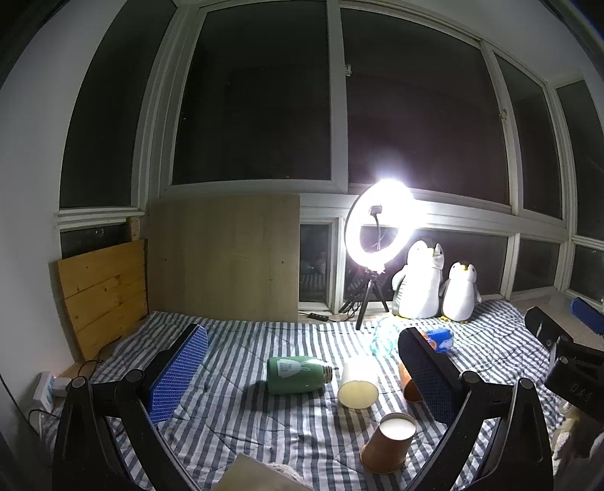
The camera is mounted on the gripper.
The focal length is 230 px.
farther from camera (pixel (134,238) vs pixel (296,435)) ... pixel (134,238)
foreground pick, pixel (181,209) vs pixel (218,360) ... pixel (218,360)
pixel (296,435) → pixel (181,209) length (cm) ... 78.1
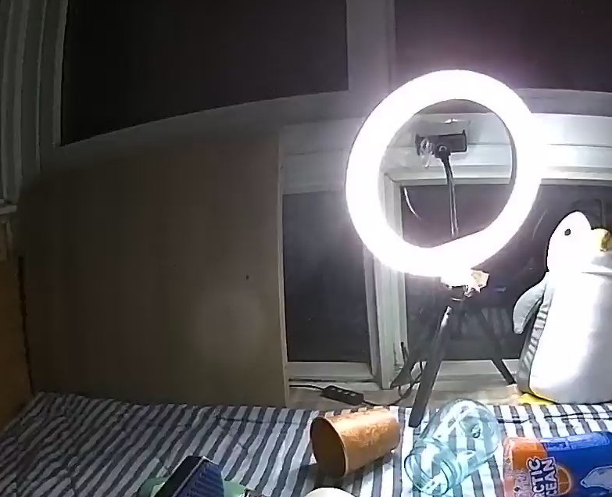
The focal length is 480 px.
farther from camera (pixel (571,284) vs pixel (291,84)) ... pixel (291,84)
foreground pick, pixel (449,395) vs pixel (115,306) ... pixel (449,395)
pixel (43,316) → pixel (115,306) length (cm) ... 20.7
